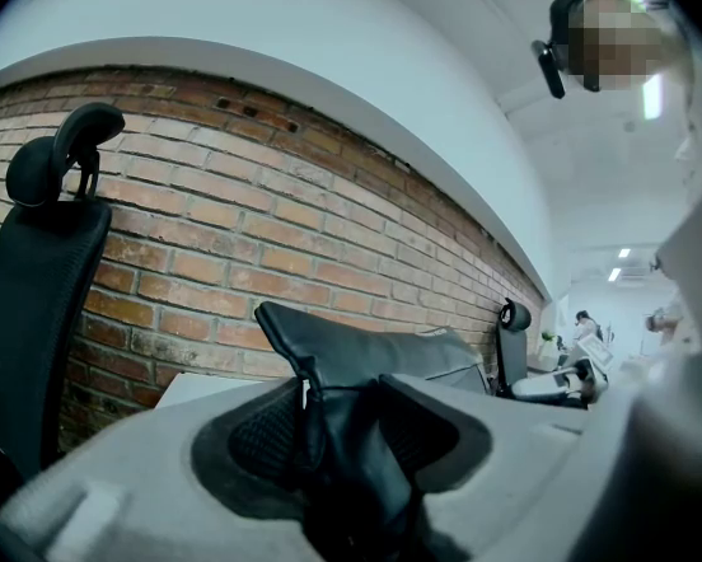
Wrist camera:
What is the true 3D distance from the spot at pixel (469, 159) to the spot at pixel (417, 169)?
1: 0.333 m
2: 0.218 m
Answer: 2
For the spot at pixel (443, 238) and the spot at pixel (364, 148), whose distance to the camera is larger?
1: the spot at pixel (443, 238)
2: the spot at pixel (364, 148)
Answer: 1
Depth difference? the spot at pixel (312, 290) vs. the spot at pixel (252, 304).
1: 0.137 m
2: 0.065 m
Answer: 2
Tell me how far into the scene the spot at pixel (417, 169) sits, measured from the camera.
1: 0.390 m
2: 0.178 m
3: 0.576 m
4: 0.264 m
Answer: 3
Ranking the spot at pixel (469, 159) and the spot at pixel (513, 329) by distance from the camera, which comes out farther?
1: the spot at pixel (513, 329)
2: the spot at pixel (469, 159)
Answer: 1
